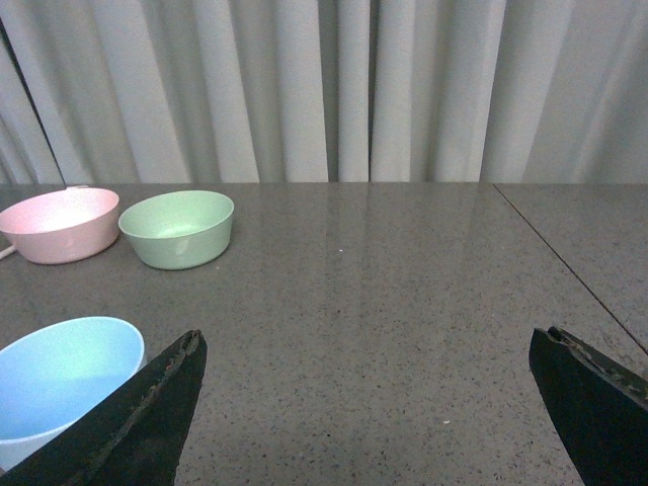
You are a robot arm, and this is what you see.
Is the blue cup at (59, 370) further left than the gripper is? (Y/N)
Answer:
Y
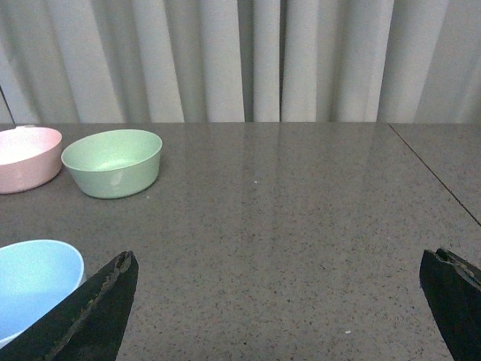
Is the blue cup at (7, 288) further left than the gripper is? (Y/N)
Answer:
Y
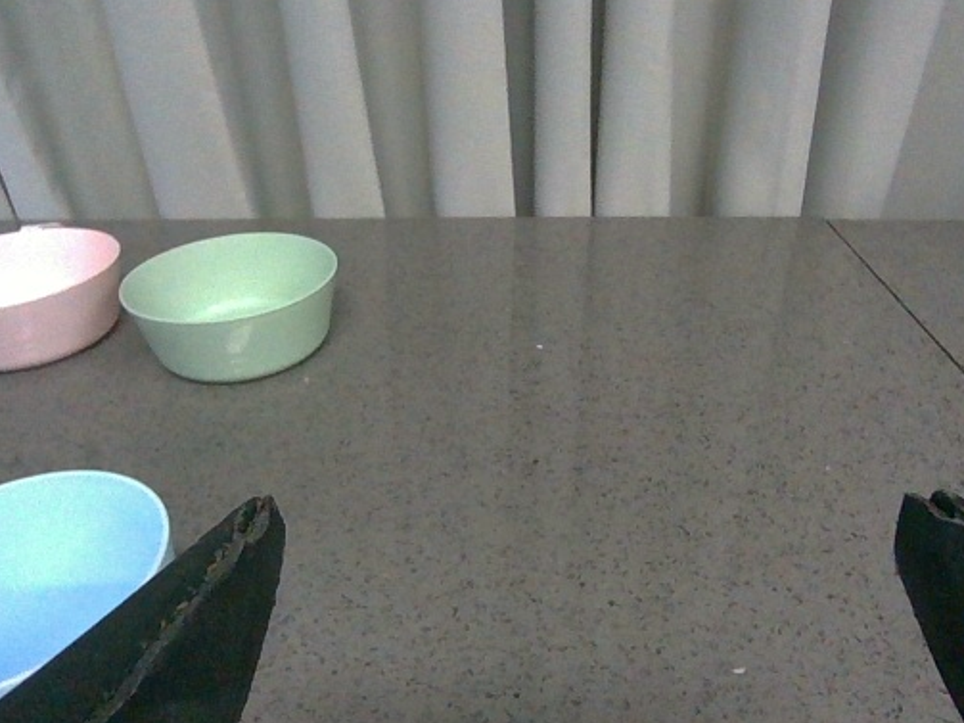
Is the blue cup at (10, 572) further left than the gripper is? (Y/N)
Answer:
Y
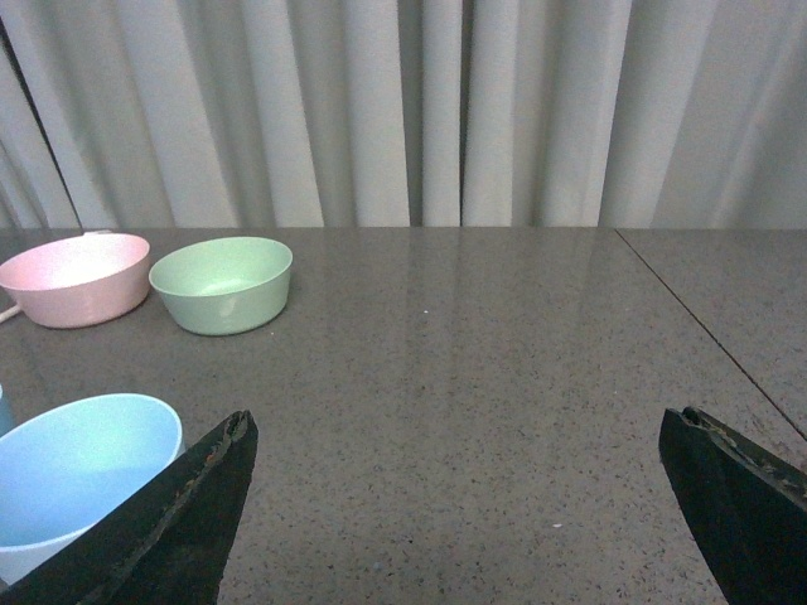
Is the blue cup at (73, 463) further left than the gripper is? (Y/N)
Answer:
Y
